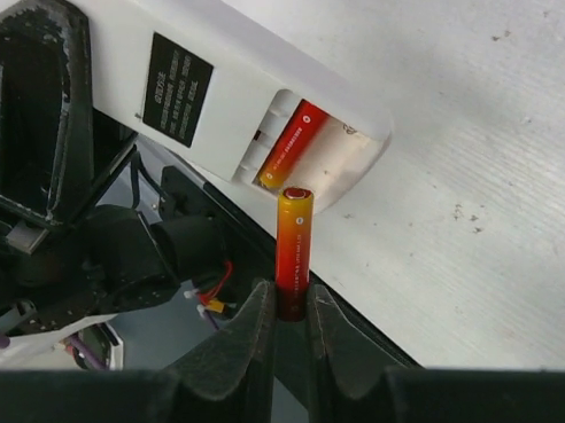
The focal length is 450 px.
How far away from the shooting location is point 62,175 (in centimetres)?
16.2

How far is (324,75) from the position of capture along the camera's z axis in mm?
123

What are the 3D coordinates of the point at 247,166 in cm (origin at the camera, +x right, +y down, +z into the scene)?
(-1.1, -1.4, 14.7)

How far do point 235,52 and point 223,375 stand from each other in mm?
79

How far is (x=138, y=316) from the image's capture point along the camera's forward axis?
0.68 m

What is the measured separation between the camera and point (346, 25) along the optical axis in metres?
0.31

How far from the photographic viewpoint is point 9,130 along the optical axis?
0.16 metres

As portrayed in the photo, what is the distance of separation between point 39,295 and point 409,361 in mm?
262

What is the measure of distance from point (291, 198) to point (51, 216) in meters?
0.10

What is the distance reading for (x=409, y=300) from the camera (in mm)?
321

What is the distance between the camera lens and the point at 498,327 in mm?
276

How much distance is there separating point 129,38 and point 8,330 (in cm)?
24.6

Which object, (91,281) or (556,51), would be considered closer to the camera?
(556,51)

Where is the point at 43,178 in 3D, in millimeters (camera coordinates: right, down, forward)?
(-89, -12, 171)

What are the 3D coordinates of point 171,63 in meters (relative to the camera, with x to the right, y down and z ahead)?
(-0.030, -0.040, 0.125)

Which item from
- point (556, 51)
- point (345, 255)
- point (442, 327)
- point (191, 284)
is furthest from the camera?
point (191, 284)

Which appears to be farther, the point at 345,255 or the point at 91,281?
the point at 345,255

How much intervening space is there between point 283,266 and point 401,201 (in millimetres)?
191

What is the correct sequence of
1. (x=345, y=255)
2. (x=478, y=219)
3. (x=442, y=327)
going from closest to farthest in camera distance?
1. (x=478, y=219)
2. (x=442, y=327)
3. (x=345, y=255)

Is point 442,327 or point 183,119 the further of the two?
point 442,327

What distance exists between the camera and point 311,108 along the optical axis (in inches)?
4.84

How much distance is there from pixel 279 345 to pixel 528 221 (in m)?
0.27

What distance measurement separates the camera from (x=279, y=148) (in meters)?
0.14
